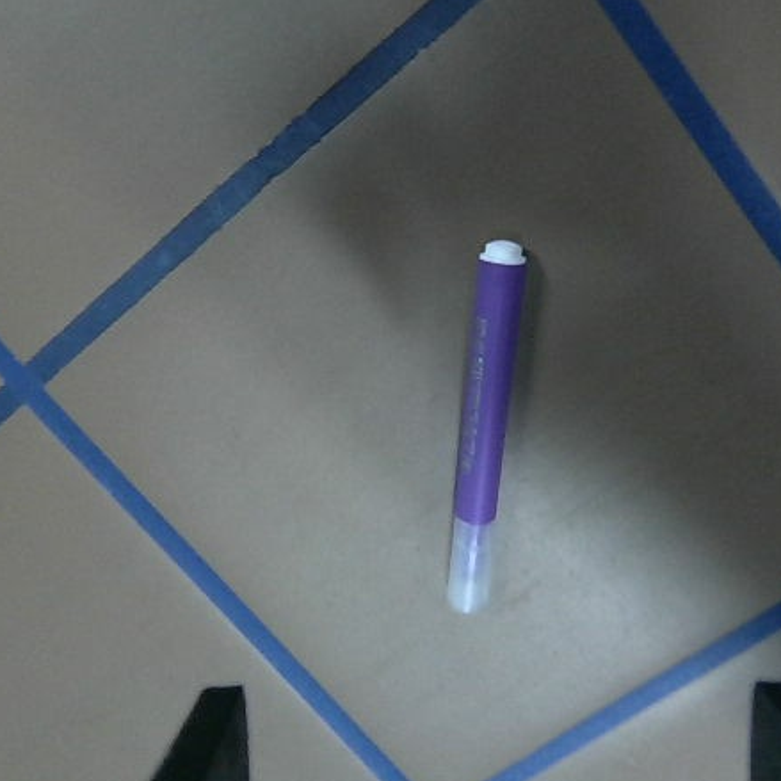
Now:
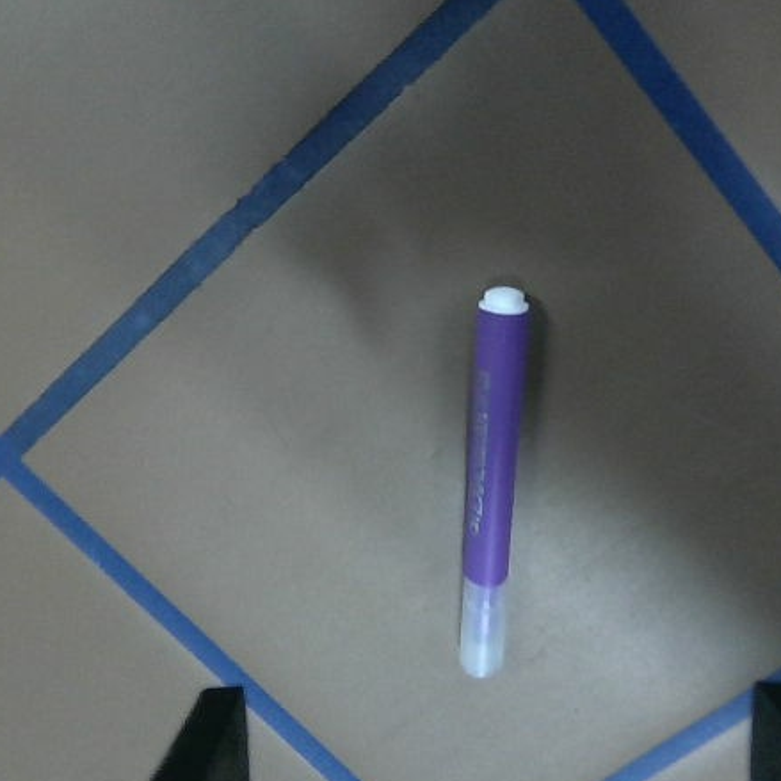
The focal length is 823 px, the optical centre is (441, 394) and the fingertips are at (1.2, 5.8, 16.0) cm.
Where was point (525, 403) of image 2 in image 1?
[519, 353]
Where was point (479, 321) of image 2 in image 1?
[479, 270]
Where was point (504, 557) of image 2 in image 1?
[493, 498]
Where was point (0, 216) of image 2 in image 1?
[36, 155]
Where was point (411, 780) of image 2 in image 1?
[396, 715]
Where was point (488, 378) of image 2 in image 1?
[485, 324]
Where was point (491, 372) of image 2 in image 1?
[489, 319]
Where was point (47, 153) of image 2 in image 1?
[83, 98]
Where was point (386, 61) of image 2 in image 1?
[403, 26]
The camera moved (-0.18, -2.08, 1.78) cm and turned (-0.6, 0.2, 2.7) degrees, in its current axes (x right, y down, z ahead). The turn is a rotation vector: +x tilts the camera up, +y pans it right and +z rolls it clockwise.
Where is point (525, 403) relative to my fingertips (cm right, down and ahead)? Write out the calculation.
In image 1: (519, 353)
Lens distortion: small
With the camera's turn undone = (519, 353) rotated by (0.6, -0.2, -2.7) degrees = (514, 341)
Disparity in y = 341 − 403 = -62 px
Pixels from centre = 341 − 394 = -53 px
Depth = (focal length × move down − pixels from centre × move ahead) ÷ disparity = (823 × (-2.08) − (-53) × 1.78) ÷ (-62) = (-1711.84 − (-94.34)) ÷ (-62) = -1617.5 ÷ (-62) = 26.1 cm
Right of the camera = (x − centre x) × depth ÷ focal length = (525 − 441) × 26.1 ÷ 823 = 2.7 cm
Down from the camera = (y − centre y) × depth ÷ focal length = (403 − 394) × 26.1 ÷ 823 = 0.3 cm
From the fingertips = (right, down, depth) − fingertips = (2.7, 0.3, 26.1) − (1.2, 5.8, 16.0) = (1.5, -5.5, 10.1) cm
Between the fingers? no
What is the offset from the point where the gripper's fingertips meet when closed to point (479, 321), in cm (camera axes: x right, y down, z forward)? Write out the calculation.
In image 1: (479, 270)
Lens distortion: small
With the camera's turn undone = (479, 270) rotated by (0.6, -0.2, -2.7) degrees = (470, 260)
Disparity in y = 260 − 321 = -61 px
Pixels from centre = 260 − 394 = -134 px
Depth = (focal length × move down − pixels from centre × move ahead) ÷ disparity = (823 × (-2.08) − (-134) × 1.78) ÷ (-61) = (-1711.84 − (-238.52)) ÷ (-61) = -1473.32 ÷ (-61) = 24.2 cm
Right of the camera = (x − centre x) × depth ÷ focal length = (479 − 441) × 24.2 ÷ 823 = 1.1 cm
Down from the camera = (y − centre y) × depth ÷ focal length = (321 − 394) × 24.2 ÷ 823 = -2.1 cm
From the fingertips = (right, down, depth) − fingertips = (1.1, -2.1, 24.2) − (1.2, 5.8, 16.0) = (-0.1, -7.9, 8.2) cm
Between the fingers? no
